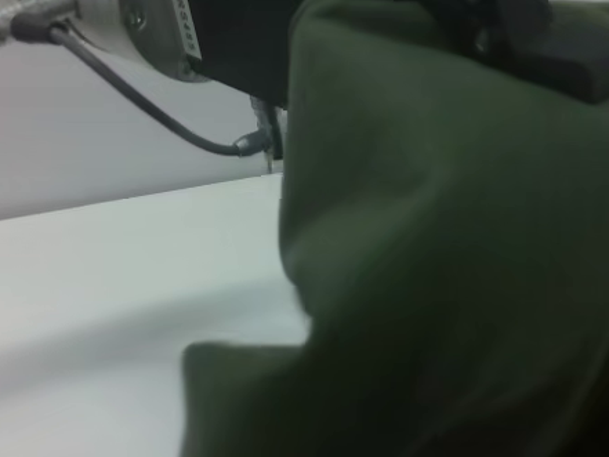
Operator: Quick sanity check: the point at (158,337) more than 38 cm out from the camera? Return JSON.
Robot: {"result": true}
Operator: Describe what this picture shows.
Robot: A dark green piece of fabric hangs close to the camera above a white surface, with part of a robot arm and a cable visible at the top.
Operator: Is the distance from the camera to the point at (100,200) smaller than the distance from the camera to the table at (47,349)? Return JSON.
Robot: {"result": false}
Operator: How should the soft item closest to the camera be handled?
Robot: Grip it firmly by an edge and move it slowly so it doesn't slip, bunch up or snag.
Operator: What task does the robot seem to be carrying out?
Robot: Lifting or handling a piece of fabric
